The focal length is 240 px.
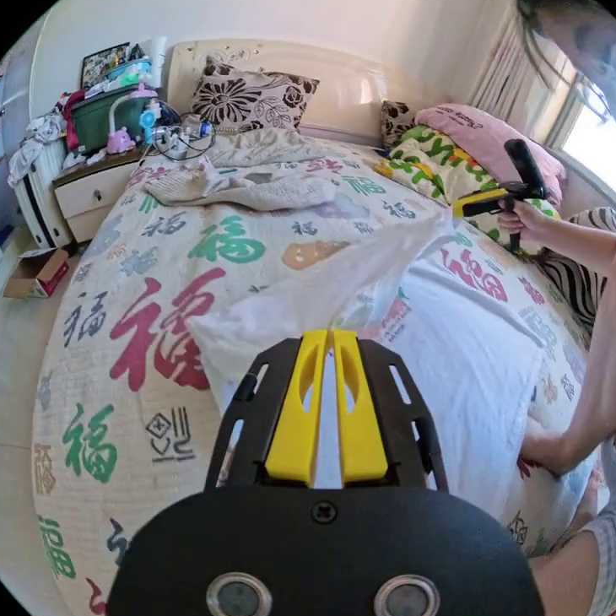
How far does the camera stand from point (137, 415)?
227 mm

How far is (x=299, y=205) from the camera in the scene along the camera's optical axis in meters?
0.545

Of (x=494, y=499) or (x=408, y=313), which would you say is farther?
(x=408, y=313)

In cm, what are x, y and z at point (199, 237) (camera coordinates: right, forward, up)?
(-22.4, 45.2, 14.5)

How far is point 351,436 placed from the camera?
66mm

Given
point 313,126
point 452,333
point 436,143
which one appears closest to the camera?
point 452,333

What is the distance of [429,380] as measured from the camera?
301 millimetres

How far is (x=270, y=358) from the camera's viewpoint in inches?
3.92

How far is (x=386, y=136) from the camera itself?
49.72 inches

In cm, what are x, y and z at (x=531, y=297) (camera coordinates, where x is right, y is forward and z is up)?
(68.1, 52.0, 4.7)

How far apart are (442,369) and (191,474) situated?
363mm

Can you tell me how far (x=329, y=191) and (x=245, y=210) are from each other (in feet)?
0.766

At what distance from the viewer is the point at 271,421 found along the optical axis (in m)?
0.072

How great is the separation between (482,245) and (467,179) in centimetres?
36.1

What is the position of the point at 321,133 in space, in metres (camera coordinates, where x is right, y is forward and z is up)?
(0.056, 1.264, 1.095)

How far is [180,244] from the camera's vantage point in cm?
43.7

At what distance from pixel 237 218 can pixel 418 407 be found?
0.534 meters

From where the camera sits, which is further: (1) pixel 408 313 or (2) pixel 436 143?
(2) pixel 436 143

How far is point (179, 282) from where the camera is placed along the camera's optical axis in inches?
14.61

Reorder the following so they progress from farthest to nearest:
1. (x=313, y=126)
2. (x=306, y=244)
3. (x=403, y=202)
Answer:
(x=313, y=126) > (x=403, y=202) > (x=306, y=244)

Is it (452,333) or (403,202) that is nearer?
(452,333)

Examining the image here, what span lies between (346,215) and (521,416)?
59.8 centimetres

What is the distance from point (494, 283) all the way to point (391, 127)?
1291 mm
